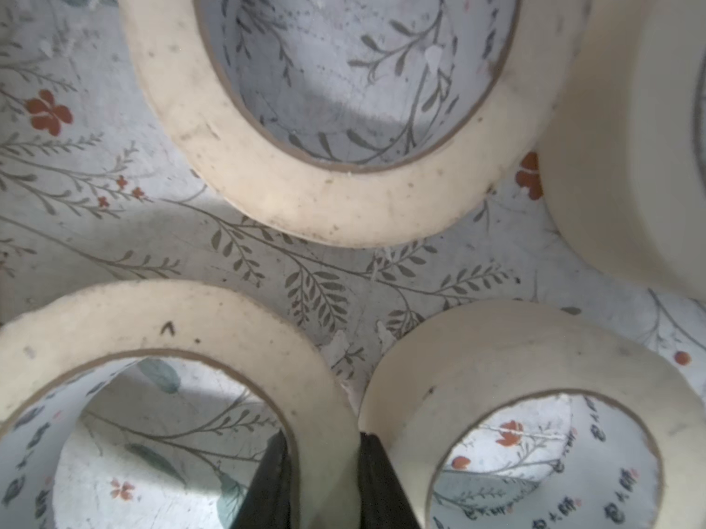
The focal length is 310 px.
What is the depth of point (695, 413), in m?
0.101
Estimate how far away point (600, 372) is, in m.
0.098
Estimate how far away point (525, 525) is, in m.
0.140
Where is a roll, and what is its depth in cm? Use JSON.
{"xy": [353, 117], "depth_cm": 11.5}
